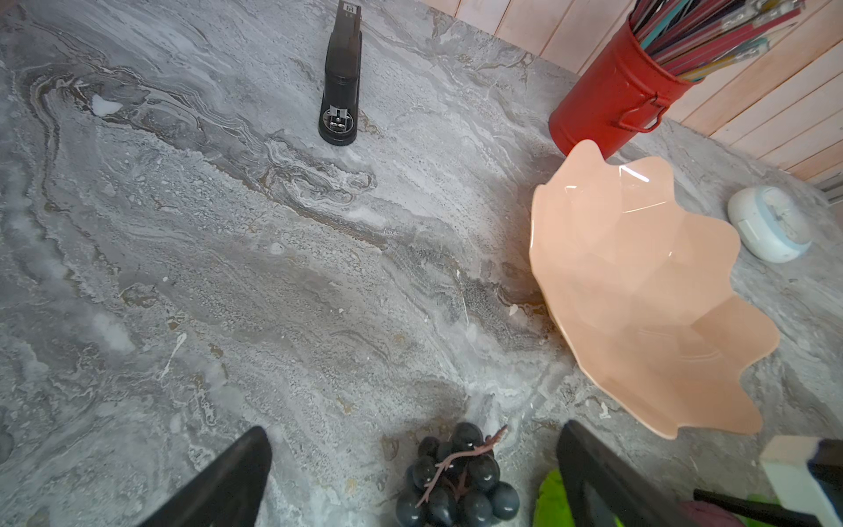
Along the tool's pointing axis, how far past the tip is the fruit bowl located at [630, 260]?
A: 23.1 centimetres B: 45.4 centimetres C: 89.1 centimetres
A
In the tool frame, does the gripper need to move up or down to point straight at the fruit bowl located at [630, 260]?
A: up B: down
B
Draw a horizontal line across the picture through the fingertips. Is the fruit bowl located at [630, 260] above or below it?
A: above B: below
A
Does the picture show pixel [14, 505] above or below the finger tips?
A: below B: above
A
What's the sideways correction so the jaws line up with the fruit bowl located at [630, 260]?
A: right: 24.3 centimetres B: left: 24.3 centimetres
A
